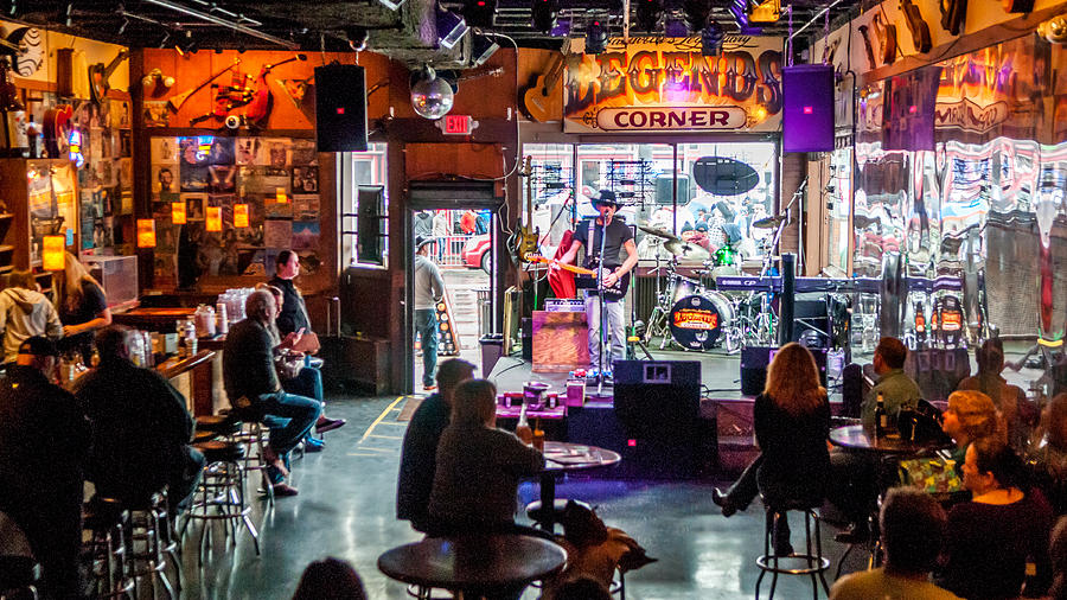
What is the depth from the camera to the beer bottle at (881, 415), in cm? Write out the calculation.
Opposite edges: (881, 392), (883, 437)
Real size parallel to the image plane ≈ 24.6 cm
Size in the image = √((883 − 881)² + (437 − 392)²) = 45 px
Focal length ≈ 1190 px
Depth = focal length × real size ÷ size in the image = 1190 × 24.6 ÷ 45 = 650.5 cm
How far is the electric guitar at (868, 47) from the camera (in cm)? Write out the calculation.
Opposite edges: (862, 25), (873, 69)
Real size parallel to the image plane ≈ 39.2 cm
Size in the image = √((873 − 862)² + (69 − 25)²) = 45 px
Depth = focal length × real size ÷ size in the image = 1190 × 39.2 ÷ 45 = 1036.6 cm
